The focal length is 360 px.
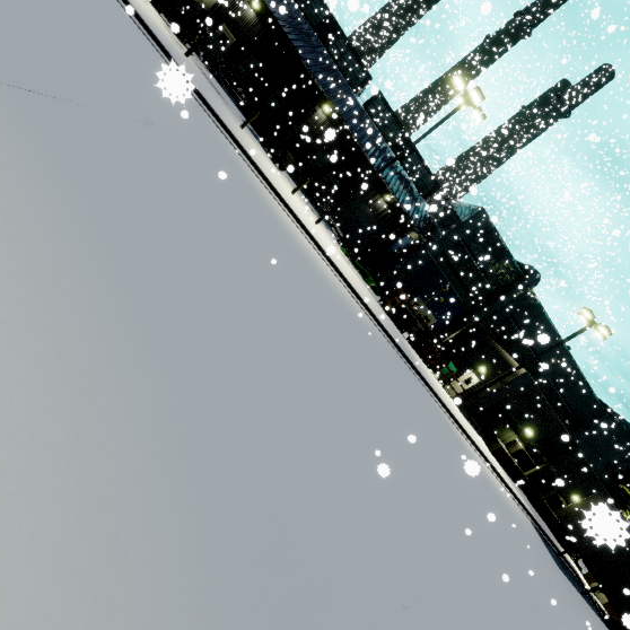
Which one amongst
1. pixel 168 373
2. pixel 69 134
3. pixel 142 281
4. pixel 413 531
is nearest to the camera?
pixel 168 373

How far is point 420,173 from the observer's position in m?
36.3

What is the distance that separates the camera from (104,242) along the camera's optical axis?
3563 millimetres

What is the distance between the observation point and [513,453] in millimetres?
24672

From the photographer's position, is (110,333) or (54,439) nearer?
(54,439)

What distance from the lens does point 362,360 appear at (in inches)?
401

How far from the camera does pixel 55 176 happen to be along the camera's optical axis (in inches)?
140

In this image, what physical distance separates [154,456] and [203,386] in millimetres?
977

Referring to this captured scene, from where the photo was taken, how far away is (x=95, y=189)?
402 centimetres

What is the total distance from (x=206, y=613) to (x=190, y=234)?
4.64 metres

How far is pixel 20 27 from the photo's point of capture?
4958 mm

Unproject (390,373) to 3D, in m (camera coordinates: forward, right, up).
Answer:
(12.60, 2.62, -2.02)

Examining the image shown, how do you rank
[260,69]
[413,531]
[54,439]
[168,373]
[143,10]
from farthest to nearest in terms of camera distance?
[260,69]
[143,10]
[413,531]
[168,373]
[54,439]

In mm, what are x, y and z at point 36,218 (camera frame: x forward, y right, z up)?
(2994, -2313, 803)

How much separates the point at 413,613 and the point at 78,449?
13.8 feet

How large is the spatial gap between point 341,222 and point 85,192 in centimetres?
3286

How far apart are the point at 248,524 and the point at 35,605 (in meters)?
1.54

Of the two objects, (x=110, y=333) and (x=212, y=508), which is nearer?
(x=212, y=508)

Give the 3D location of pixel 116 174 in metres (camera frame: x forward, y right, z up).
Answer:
(4.66, -2.56, 1.82)

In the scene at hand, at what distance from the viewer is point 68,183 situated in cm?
365

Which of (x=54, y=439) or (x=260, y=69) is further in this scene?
(x=260, y=69)

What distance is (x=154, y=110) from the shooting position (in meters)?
7.99

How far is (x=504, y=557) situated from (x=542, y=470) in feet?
67.7
